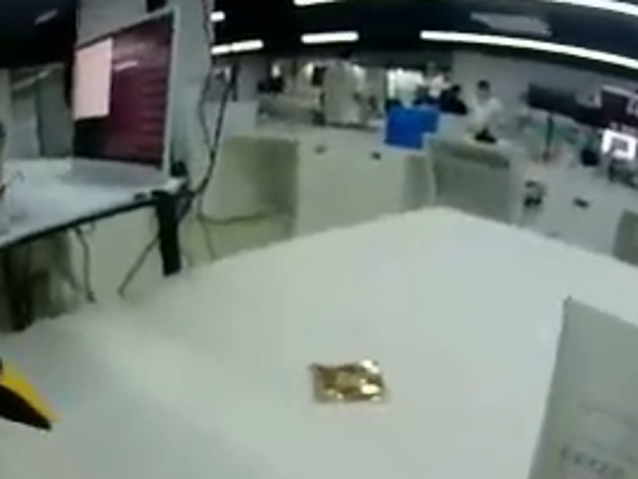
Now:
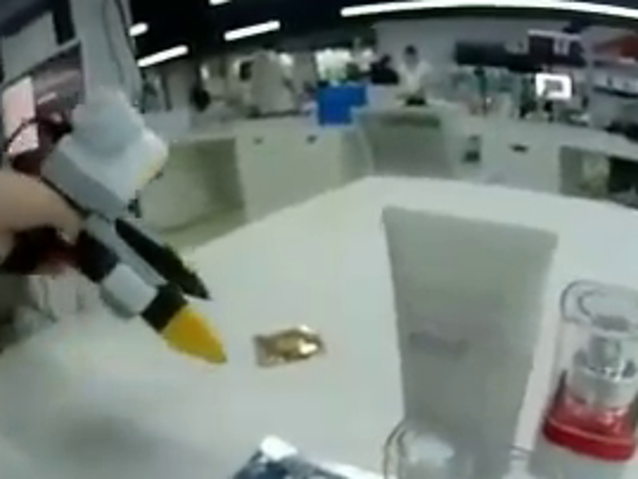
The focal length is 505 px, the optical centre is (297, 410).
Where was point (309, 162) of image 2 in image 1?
[370, 180]
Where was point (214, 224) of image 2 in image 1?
[261, 226]
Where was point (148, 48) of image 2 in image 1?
[224, 36]
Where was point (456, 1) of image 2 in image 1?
[537, 43]
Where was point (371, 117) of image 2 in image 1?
[441, 146]
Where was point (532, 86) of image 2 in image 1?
[598, 142]
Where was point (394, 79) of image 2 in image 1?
[463, 110]
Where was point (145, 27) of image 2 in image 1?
[224, 15]
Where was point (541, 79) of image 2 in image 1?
[609, 136]
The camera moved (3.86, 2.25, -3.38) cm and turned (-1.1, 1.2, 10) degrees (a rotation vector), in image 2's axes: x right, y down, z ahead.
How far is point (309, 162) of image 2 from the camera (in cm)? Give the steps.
Match in image 1: (370, 180)
Lens distortion: too large to triangulate
Depth by eye ≈ 249.8 cm
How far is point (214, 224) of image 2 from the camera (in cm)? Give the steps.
Match in image 1: (261, 226)
Lens distortion: too large to triangulate
Depth by eye ≈ 343.5 cm
